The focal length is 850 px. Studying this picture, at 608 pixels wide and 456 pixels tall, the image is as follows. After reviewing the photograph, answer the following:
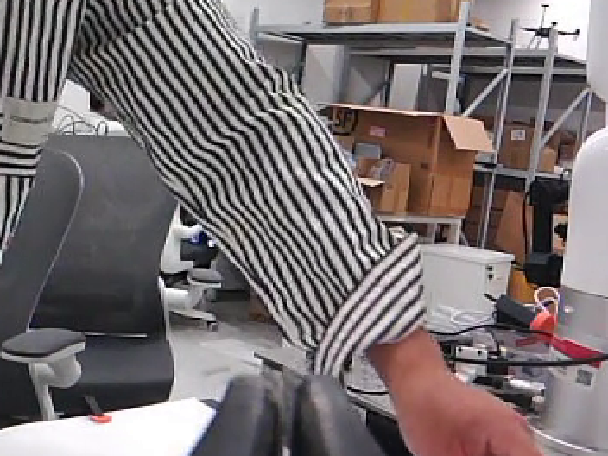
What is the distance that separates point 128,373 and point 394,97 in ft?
16.810

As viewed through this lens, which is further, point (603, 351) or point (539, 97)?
point (539, 97)

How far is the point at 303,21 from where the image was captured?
20.615 ft

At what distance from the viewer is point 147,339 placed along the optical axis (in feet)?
8.111

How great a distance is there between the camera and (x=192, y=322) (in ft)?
15.271

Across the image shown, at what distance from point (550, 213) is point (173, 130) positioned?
0.873 metres

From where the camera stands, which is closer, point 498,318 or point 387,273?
point 387,273

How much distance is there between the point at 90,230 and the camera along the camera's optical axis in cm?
244.3

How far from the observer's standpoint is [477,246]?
5562mm

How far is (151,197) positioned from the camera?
8.400 ft

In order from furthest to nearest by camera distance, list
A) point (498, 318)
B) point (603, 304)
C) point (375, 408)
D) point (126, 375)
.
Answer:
point (126, 375), point (498, 318), point (375, 408), point (603, 304)

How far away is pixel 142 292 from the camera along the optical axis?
2.538m

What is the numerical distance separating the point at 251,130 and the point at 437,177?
4.056 m

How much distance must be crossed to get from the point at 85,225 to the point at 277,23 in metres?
4.039

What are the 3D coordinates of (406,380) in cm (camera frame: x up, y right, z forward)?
(-10.9, 7.3, 60.7)

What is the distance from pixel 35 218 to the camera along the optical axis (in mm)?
1692

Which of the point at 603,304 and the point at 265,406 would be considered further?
the point at 603,304

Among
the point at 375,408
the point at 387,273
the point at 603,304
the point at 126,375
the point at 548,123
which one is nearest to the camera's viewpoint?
the point at 387,273

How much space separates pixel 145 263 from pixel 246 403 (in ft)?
8.158

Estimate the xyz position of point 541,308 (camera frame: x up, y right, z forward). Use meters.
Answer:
(-0.099, 0.292, 1.053)

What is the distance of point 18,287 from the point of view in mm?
1685

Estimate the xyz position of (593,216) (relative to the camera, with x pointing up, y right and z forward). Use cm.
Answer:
(1.1, 27.5, 81.5)

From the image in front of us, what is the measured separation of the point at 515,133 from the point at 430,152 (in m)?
1.896
